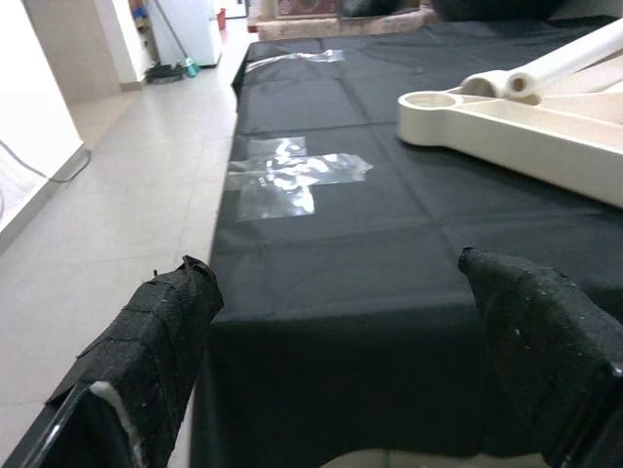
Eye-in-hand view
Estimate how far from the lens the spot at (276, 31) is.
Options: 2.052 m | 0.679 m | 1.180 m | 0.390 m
1.180 m

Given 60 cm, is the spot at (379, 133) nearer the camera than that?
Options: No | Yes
Yes

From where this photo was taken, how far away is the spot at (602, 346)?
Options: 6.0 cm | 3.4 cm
6.0 cm

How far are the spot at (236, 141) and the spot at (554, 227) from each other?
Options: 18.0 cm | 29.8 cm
29.8 cm

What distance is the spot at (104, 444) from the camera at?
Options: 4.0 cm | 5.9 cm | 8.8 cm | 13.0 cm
5.9 cm

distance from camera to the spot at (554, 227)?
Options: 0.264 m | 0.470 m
0.264 m

